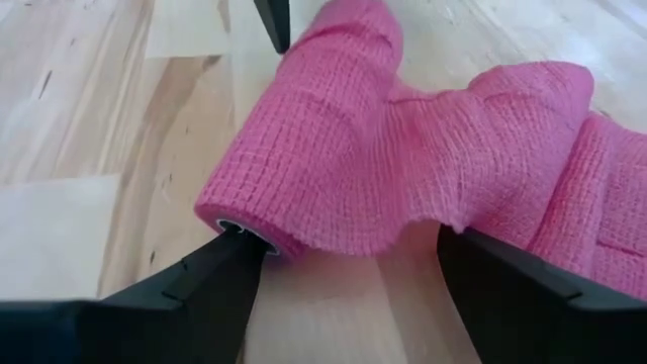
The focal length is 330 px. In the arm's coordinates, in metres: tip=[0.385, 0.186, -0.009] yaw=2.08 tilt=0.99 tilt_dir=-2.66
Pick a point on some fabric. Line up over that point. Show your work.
Fabric: at (362, 156)
Where the gripper would land: (353, 235)
Error right in the picture ≈ 0.001 m
Error up in the picture ≈ 0.017 m
Picture right, in the arm's axes = (cos(yaw), sin(yaw)) = (cos(2.08), sin(2.08)) = (-0.487, 0.873)
Picture up, in the arm's axes = (-sin(yaw), cos(yaw)) = (-0.873, -0.487)
Move = error right · picture right + error up · picture up = 0.001 · (-0.487, 0.873) + 0.017 · (-0.873, -0.487) = (-0.015, -0.007) m
Target = tip + move = (0.385, 0.186) + (-0.015, -0.007) = (0.370, 0.179) m
Distance to move = √((-0.015)² + (-0.007)²) = 0.017 m
Already lined up (within 0.02 m)? 0.017 < 0.02, so yes
